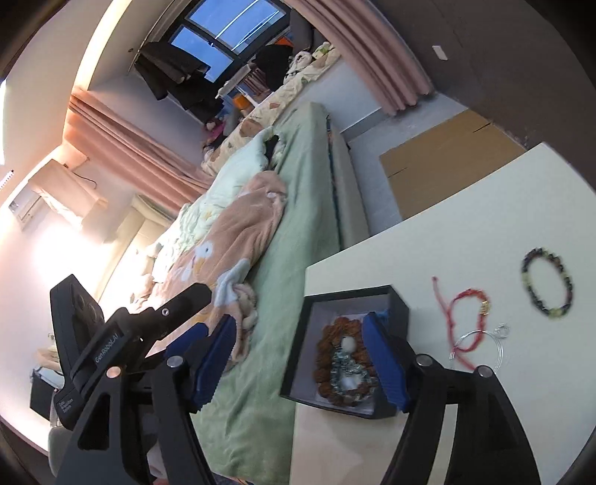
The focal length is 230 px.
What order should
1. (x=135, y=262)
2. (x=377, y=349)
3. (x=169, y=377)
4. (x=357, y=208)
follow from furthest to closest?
1. (x=135, y=262)
2. (x=357, y=208)
3. (x=377, y=349)
4. (x=169, y=377)

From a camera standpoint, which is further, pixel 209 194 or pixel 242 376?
pixel 209 194

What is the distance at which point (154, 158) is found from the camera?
163.9 centimetres

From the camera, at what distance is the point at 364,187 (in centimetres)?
117.1

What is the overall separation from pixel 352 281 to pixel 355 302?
0.072 meters

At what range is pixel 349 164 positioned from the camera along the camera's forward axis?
111.8 cm

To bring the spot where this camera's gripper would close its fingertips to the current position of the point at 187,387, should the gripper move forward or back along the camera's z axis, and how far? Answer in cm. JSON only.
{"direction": "back", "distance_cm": 6.6}

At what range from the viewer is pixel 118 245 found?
180.8 centimetres

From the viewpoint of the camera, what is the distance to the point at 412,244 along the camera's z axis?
0.862 feet

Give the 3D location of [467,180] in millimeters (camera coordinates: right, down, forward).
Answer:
(683, -302, 700)

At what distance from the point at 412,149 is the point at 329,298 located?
1.175m

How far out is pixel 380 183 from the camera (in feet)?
3.578

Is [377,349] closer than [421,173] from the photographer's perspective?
Yes

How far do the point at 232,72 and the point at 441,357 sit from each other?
2.883 meters

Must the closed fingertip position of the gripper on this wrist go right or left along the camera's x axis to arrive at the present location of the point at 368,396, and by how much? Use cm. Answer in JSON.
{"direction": "right", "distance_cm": 6.3}

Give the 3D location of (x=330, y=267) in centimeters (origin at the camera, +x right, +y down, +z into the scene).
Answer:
(4.9, 1.8, 34.7)

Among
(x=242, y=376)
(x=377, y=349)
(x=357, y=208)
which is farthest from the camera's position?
(x=357, y=208)

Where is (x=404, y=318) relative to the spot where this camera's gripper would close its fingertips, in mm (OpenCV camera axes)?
(104, 26, 75)

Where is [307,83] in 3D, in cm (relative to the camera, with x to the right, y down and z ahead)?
(6.8, -120.9, 127.3)

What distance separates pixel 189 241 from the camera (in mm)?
1056

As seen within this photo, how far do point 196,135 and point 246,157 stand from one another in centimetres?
180.4

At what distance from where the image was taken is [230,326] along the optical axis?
105 mm

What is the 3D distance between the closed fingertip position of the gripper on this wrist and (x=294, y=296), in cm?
25.1

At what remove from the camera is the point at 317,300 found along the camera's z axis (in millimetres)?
256

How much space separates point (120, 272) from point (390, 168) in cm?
233.5

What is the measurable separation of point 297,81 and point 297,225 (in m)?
1.388

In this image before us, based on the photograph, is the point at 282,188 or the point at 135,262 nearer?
the point at 282,188
